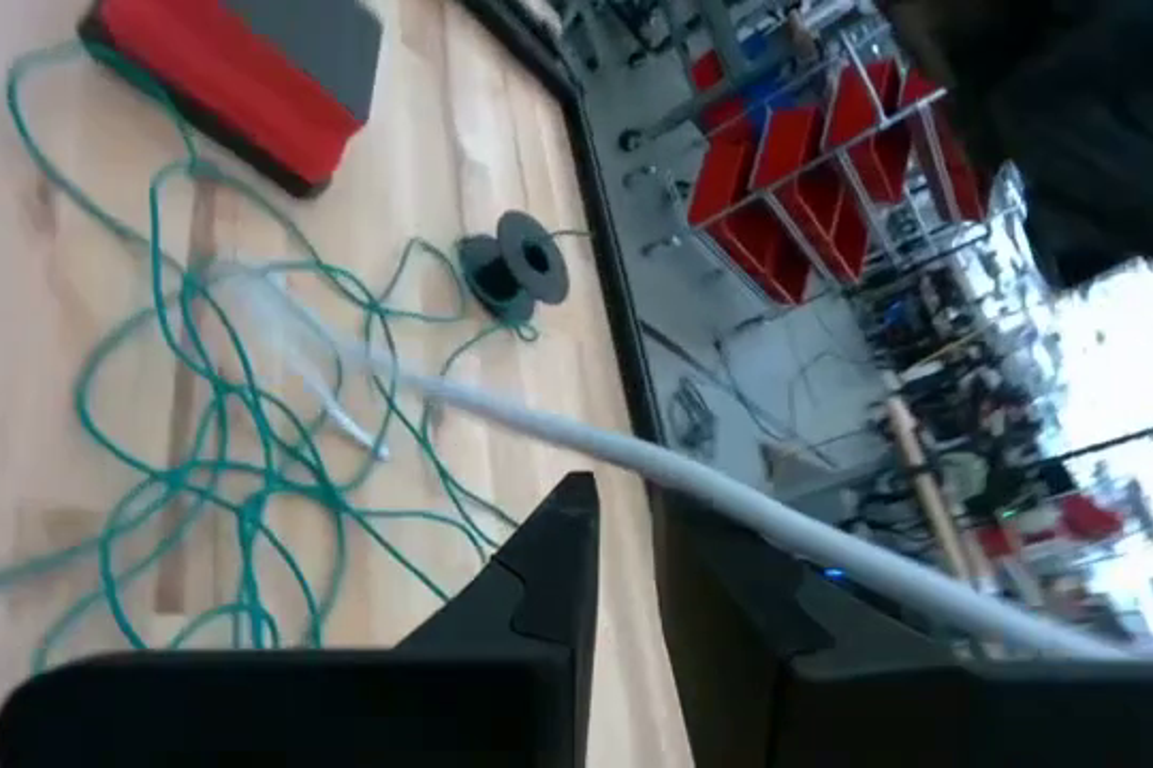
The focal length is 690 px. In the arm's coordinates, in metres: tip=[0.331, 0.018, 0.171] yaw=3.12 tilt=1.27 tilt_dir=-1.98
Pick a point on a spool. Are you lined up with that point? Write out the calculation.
Spool: pixel (513, 267)
Where the gripper would land, going straight down: (111, 716)
Error right in the picture: about 0.109 m
Error up in the picture: about 0.277 m
Picture right, in the arm's axes = (cos(yaw), sin(yaw)) = (cos(3.12), sin(3.12)) = (-1.000, 0.022)
Picture up, in the arm's axes = (-sin(yaw), cos(yaw)) = (-0.022, -1.000)
Move = error right * picture right + error up * picture up = 0.109 * (-1.000, 0.022) + 0.277 * (-0.022, -1.000) = (-0.115, -0.275) m
Target = tip + move = (0.331, 0.018) + (-0.115, -0.275) = (0.216, -0.257) m
Length of the move = sqrt((-0.115)^2 + (-0.275)^2) = 0.298 m
Lined up (within 0.02 m)? 0.298 >= 0.02, so no
